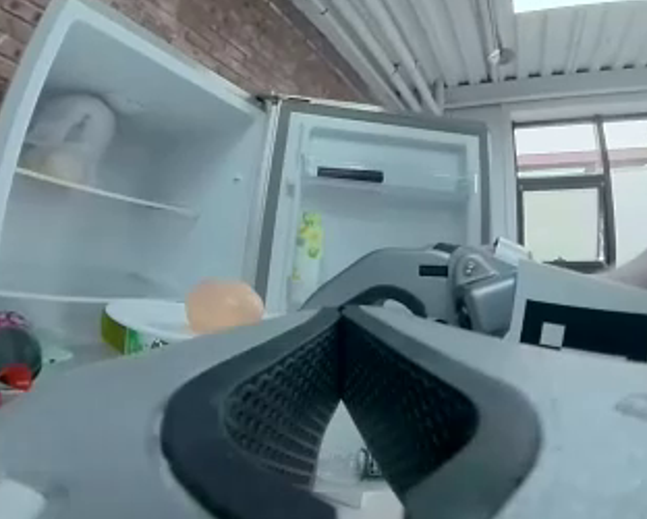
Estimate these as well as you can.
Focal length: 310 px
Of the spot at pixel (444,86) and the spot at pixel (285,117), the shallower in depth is the spot at pixel (285,117).
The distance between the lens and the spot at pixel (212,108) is 2.0 ft.
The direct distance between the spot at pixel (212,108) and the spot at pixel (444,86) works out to 10.0 ft.
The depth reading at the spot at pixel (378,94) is 8.2 ft.
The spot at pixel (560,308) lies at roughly 0.4 ft from the camera.
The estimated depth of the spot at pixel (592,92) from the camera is 6.8 ft.
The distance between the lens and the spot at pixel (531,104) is 8.2 ft.
